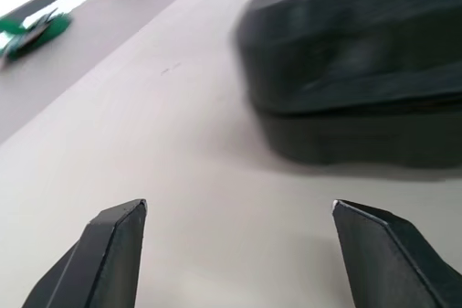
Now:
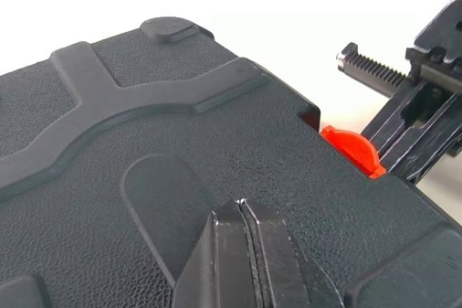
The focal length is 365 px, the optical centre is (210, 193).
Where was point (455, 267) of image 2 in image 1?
out of view
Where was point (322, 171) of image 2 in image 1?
out of view
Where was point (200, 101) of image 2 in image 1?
out of view
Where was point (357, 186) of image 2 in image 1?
out of view
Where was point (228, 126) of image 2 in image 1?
out of view
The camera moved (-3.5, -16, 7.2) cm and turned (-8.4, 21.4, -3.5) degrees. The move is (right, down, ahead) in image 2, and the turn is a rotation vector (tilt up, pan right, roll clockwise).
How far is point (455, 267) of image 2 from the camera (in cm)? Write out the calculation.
Same point in image 1: out of view, so can't triangulate
Depth by eye ≈ 10.4 cm
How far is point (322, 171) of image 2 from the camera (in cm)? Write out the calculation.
Same point in image 1: out of view, so can't triangulate
Depth by eye ≈ 12.7 cm
